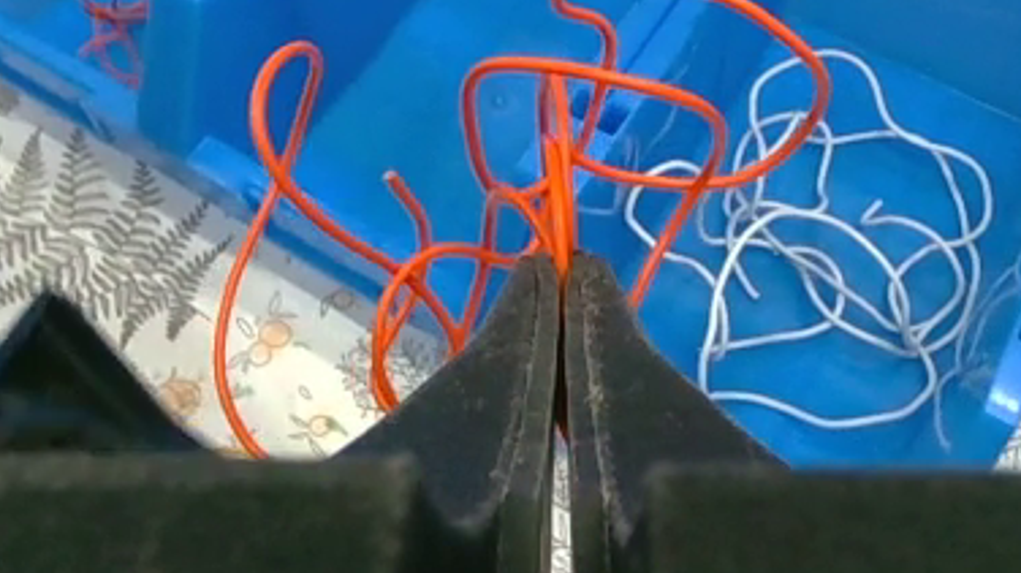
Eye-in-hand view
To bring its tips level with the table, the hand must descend 0.260 m.
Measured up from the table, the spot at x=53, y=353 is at 0.139 m.
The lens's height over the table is 0.396 m.
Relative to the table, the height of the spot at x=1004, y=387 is 0.113 m.
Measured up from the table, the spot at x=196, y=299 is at 0.000 m.
